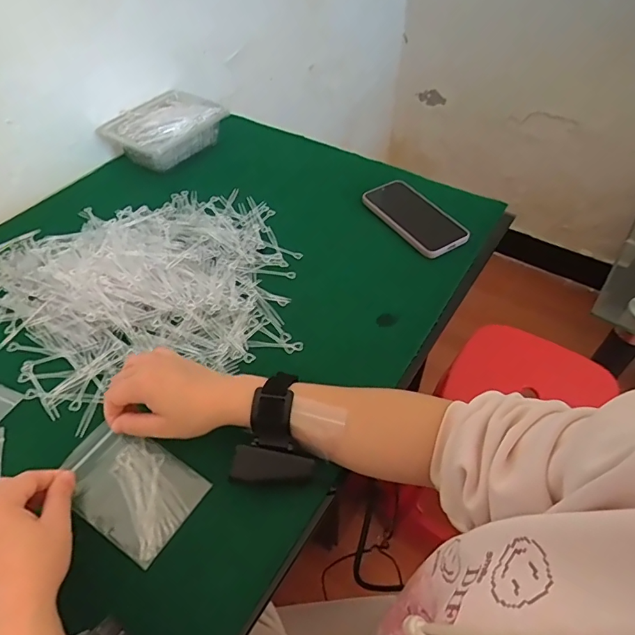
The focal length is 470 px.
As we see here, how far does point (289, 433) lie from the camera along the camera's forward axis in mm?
422

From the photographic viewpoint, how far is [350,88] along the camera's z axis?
1268mm

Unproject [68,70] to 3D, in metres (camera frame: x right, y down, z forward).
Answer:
(-0.382, -0.379, 0.731)

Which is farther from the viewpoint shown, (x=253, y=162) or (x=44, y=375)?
(x=253, y=162)

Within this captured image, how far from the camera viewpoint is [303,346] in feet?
1.749

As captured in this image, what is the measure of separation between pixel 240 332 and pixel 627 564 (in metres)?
0.402

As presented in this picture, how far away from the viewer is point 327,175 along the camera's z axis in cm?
72.0

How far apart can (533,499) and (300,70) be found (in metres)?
1.096

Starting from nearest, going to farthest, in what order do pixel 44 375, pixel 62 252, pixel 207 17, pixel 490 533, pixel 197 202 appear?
pixel 490 533
pixel 44 375
pixel 62 252
pixel 197 202
pixel 207 17

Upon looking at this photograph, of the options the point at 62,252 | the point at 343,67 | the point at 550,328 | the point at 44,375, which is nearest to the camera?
the point at 44,375

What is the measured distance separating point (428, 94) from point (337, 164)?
964 mm

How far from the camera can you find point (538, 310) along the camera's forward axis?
155.6 cm

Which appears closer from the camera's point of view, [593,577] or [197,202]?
[593,577]

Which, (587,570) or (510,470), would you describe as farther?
(510,470)

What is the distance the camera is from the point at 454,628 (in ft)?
0.898

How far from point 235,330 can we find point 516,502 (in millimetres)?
335

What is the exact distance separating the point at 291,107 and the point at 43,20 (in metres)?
0.620

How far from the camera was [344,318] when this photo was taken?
566mm

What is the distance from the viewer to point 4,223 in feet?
2.278

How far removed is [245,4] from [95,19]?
0.949 ft

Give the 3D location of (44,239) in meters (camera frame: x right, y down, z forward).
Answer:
(-0.363, -0.104, 0.634)

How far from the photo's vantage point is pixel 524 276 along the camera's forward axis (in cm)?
158.2

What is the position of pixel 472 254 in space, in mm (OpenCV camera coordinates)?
(207, -83, 625)
